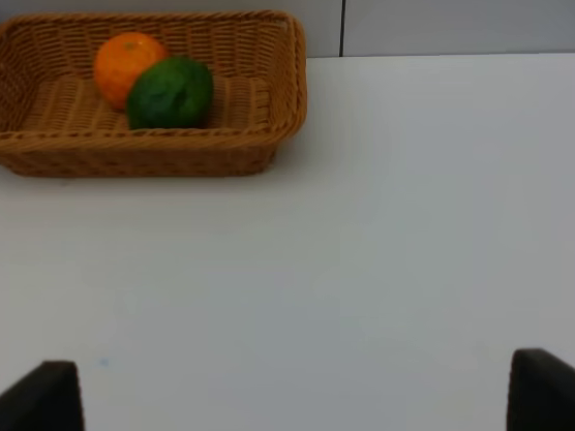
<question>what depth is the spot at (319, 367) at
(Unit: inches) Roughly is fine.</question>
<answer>Estimated at 17in.</answer>
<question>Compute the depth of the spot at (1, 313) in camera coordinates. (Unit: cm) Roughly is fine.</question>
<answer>About 46cm from the camera.</answer>
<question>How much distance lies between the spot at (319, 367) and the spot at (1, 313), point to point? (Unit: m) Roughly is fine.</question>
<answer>Straight line: 0.23m.</answer>
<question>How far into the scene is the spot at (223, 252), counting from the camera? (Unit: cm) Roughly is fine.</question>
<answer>The camera is 49cm from the spot at (223, 252).</answer>
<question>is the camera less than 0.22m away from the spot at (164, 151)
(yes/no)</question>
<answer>No</answer>
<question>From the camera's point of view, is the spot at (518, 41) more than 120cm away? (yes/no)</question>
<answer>No</answer>
